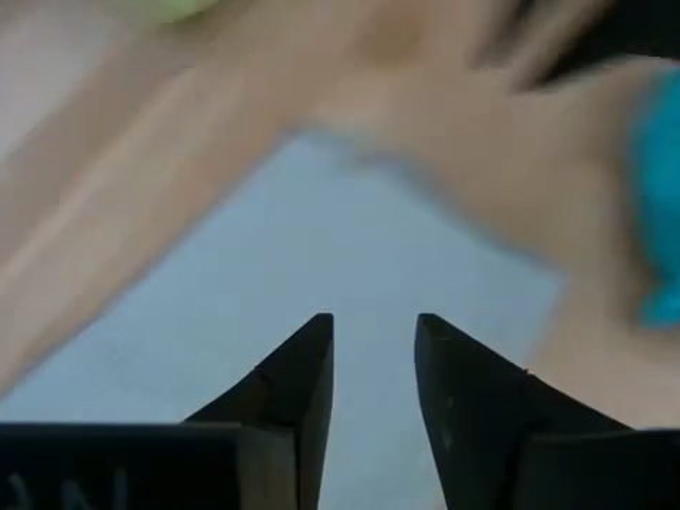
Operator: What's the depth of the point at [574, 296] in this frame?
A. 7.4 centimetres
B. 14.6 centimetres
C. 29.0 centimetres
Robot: C
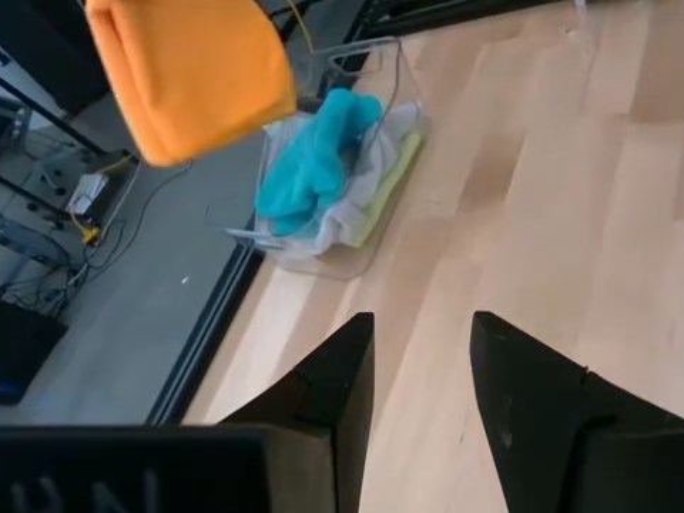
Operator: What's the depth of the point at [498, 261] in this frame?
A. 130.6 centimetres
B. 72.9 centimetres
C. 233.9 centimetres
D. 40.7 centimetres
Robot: D
